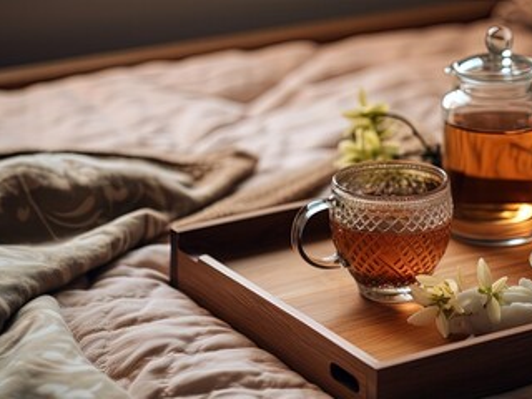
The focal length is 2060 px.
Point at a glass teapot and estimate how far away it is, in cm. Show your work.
Location: (501, 145)
Edges: (501, 245), (502, 27)
Span in pixels = sqrt((502 - 501)^2 + (245 - 27)^2) = 218 px
True span ≈ 18.1 cm
Distance = focal length * true span / span in pixels = 2060 * 18.1 / 218 = 171.0 cm
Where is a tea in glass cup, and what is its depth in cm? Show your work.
Location: (383, 225)
Edges: (311, 265), (448, 190)
Span in pixels = sqrt((448 - 311)^2 + (265 - 190)^2) = 156 px
True span ≈ 11.9 cm
Distance = focal length * true span / span in pixels = 2060 * 11.9 / 156 = 157.1 cm
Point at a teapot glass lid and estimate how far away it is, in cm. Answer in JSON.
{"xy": [496, 60], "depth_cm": 169.8}
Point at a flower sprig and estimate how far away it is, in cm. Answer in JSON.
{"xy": [477, 303], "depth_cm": 150.6}
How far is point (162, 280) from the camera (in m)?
1.727
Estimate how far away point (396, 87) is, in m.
2.262
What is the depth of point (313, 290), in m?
1.633
